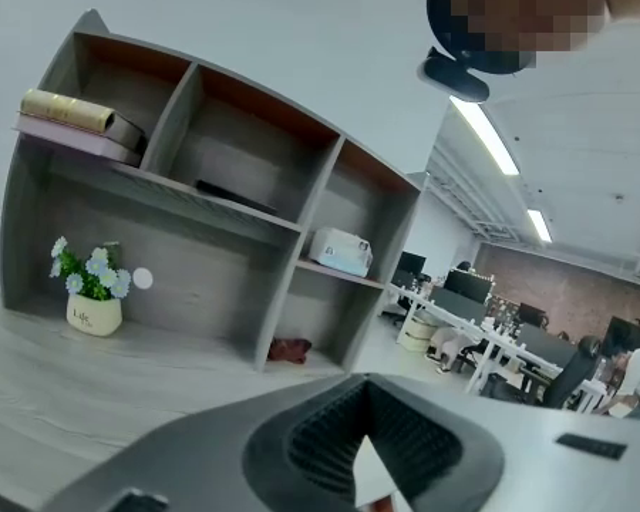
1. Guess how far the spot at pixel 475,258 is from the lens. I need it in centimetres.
The depth is 428.9 cm.
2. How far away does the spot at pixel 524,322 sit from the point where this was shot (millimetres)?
That's 2570 mm.
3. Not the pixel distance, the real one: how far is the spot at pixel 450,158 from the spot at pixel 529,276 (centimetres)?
approx 319.0 cm
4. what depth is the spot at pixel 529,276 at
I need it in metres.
The depth is 3.096 m.
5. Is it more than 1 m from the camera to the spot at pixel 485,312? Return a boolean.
true
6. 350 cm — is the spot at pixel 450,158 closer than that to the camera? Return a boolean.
true
